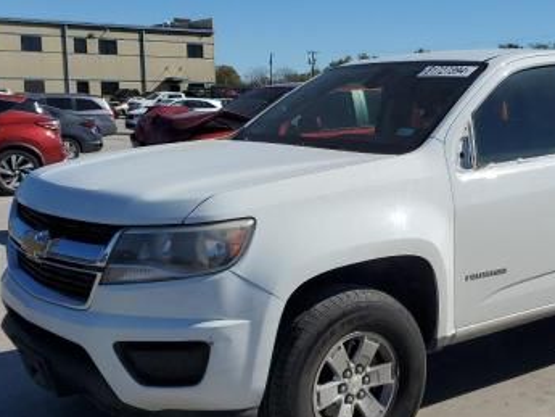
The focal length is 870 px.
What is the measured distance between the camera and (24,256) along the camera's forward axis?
13.2 ft

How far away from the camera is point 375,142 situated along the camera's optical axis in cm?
418

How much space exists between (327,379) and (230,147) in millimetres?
1488

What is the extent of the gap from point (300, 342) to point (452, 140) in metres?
1.26

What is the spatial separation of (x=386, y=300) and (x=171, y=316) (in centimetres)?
94

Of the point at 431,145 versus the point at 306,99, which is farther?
the point at 306,99

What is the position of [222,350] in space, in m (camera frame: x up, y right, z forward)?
(-0.53, -0.20, 3.24)

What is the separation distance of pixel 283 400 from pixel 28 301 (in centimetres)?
120

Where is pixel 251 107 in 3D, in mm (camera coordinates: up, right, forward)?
(1335, -328, 11626)

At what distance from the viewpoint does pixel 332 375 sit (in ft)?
11.8

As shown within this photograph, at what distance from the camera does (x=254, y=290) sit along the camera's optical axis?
327cm

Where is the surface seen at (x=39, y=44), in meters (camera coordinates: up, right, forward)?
(14.55, -21.05, 80.82)

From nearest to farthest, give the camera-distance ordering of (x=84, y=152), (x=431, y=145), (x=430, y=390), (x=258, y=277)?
(x=258, y=277), (x=431, y=145), (x=430, y=390), (x=84, y=152)

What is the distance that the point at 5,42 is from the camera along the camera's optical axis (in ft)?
260

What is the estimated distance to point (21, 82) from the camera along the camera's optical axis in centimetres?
8021

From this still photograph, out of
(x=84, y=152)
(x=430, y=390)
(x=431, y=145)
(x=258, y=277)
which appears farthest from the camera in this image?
(x=84, y=152)

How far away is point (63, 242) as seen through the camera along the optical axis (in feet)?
11.9

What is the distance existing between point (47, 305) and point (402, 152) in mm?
1677

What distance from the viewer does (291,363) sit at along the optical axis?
339cm

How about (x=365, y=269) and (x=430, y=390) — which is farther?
(x=430, y=390)

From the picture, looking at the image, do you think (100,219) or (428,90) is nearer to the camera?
(100,219)

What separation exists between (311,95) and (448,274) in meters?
1.68

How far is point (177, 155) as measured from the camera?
14.2 feet
